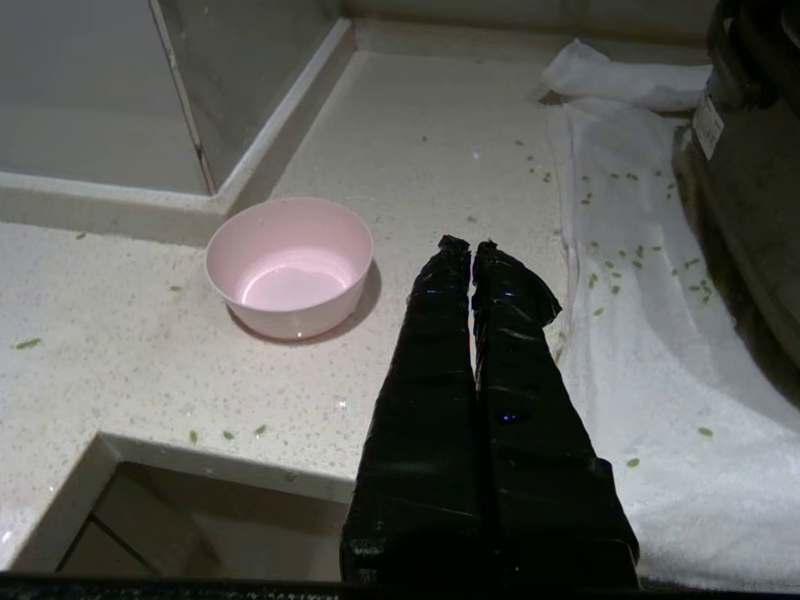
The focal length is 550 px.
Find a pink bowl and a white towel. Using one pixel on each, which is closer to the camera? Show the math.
Pink bowl: at (288, 255), depth ≈ 43.9 cm
White towel: at (781, 490), depth ≈ 31.8 cm
Depths: 31.8 < 43.9
Closer to the camera: white towel
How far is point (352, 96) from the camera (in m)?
0.639
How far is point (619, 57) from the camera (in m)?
0.659
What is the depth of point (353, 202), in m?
0.502
